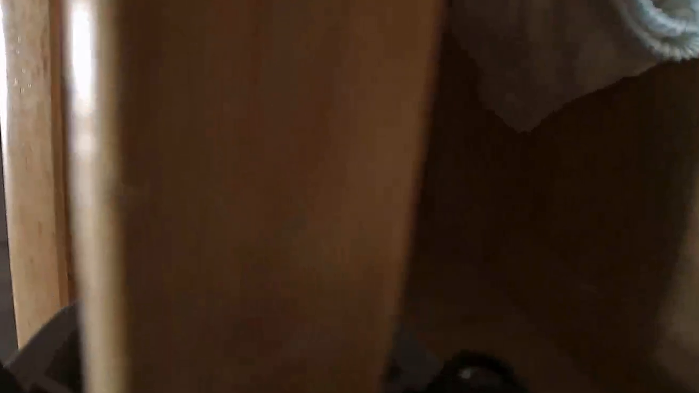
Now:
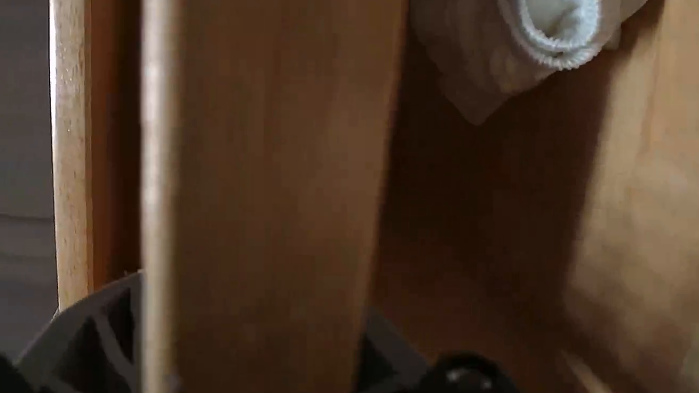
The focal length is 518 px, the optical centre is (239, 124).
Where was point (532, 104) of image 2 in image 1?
[603, 106]
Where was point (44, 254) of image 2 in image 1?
[13, 281]
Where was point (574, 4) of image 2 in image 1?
out of view
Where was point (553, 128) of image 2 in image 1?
[636, 134]
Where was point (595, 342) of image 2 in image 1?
out of view
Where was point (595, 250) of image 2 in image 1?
out of view
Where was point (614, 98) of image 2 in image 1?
out of view
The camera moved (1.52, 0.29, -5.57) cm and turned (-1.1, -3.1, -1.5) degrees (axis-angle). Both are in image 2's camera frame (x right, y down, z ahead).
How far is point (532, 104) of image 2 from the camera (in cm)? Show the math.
Same point in image 1: (603, 106)
Lens distortion: too large to triangulate
Estimated depth ≈ 24.4 cm
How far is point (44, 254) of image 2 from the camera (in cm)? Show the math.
Same point in image 1: (13, 281)
Lens distortion: small
With the camera's turn undone = (13, 281) rotated by (1.1, 3.1, 1.5) degrees = (43, 261)
Disparity in y = 261 - 254 = 7 px, too small to triangulate
Estimated depth ≈ 100.9 cm
